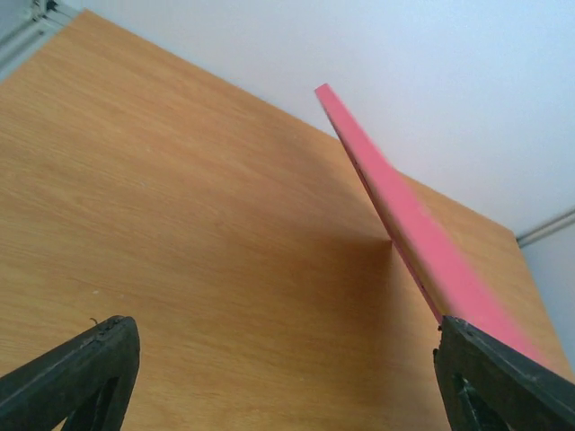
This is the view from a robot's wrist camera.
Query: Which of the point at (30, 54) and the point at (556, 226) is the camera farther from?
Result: The point at (556, 226)
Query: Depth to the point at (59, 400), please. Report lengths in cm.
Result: 6.4 cm
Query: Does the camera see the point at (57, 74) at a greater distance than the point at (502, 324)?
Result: Yep
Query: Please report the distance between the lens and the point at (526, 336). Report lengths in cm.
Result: 70.2 cm
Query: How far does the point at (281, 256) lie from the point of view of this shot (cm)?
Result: 50.5 cm
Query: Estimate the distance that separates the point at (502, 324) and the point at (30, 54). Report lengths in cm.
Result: 61.9 cm
